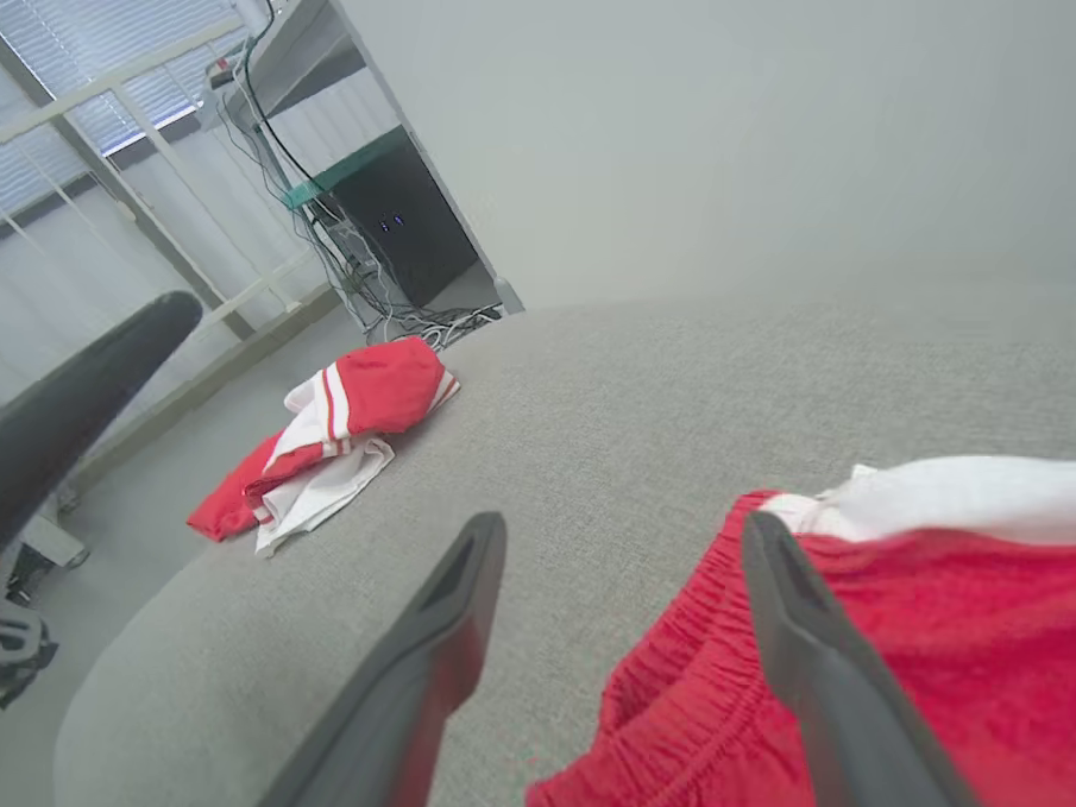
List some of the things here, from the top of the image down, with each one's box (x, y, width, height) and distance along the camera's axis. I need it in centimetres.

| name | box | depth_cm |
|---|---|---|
| red and white cloth | [188, 338, 271, 217] | 36.6 |
| white cloth | [256, 436, 138, 121] | 36.9 |

